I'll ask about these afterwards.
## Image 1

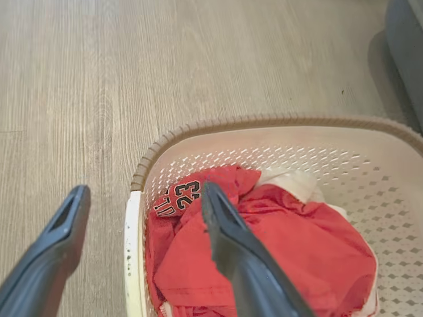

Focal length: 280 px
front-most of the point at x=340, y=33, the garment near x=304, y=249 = The garment near x=304, y=249
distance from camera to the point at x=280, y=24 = 54 cm
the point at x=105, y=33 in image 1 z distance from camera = 44 cm
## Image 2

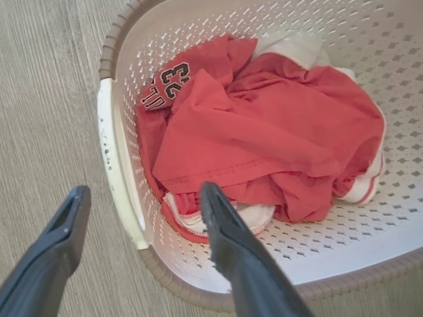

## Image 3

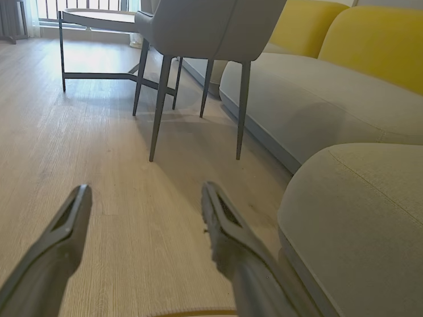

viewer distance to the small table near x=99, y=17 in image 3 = 132 cm
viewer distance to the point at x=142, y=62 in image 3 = 136 cm
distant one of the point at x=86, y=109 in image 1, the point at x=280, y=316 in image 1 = The point at x=86, y=109 in image 1
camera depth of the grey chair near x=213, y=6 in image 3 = 87 cm
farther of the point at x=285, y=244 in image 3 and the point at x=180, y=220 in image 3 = The point at x=180, y=220 in image 3
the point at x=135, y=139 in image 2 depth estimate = 25 cm
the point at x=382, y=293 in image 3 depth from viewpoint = 49 cm
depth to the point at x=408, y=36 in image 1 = 44 cm
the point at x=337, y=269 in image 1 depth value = 32 cm
